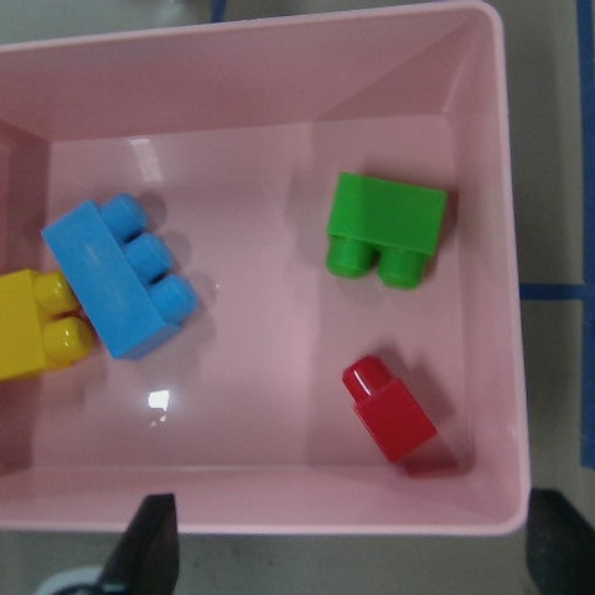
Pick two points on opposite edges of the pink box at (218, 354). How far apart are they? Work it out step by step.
Actual size ≈ 24.3 cm
Opposite edges: (218, 25), (218, 532)
Size in the image = 532 - 25 = 507 px
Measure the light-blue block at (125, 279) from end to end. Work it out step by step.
Actual size ≈ 9.8 cm
Opposite edges: (80, 206), (163, 341)
Size in the image = √((163 - 80)² + (341 - 206)²) = 158 px
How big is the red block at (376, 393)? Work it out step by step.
Actual size ≈ 5.8 cm
Opposite edges: (355, 362), (415, 448)
Size in the image = √((415 - 355)² + (448 - 362)²) = 105 px
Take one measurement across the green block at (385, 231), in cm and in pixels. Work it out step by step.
Actual size ≈ 6.2 cm
Opposite edges: (330, 221), (437, 242)
Size in the image = √((437 - 330)² + (242 - 221)²) = 109 px
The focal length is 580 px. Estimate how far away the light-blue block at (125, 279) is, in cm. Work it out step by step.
Depth = focal length × actual size / size in the image = 580 × 9.8 / 158 = 36.0 cm
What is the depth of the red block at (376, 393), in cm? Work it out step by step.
Depth = focal length × actual size / size in the image = 580 × 5.8 / 105 = 32.0 cm
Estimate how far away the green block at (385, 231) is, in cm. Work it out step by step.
Depth = focal length × actual size / size in the image = 580 × 6.2 / 109 = 33.0 cm
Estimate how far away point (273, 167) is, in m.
0.38
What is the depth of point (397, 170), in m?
0.37
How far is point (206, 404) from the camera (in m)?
0.36
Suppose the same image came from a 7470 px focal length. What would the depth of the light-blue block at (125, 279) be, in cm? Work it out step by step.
Depth = focal length × actual size / size in the image = 7470 × 9.8 / 158 = 463.3 cm
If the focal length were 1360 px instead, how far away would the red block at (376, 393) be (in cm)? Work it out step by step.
Depth = focal length × actual size / size in the image = 1360 × 5.8 / 105 = 75.1 cm
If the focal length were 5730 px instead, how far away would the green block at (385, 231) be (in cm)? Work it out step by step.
Depth = focal length × actual size / size in the image = 5730 × 6.2 / 109 = 325.9 cm
